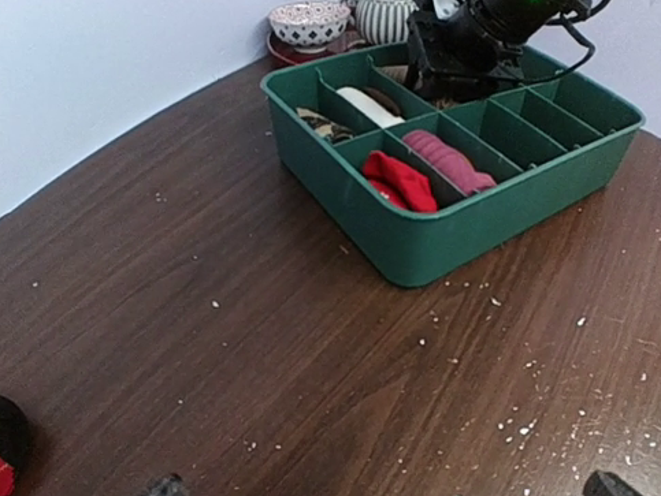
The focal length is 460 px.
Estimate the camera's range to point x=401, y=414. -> Roughly 10.5 inches from the viewpoint.
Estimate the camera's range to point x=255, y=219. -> Roughly 15.4 inches from the viewpoint.
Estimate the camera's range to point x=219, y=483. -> Roughly 9.5 inches from the viewpoint.
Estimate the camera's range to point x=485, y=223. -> Roughly 12.1 inches from the viewpoint.
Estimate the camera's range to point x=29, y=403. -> Roughly 10.9 inches from the viewpoint.
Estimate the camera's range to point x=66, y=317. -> Roughly 12.9 inches from the viewpoint.
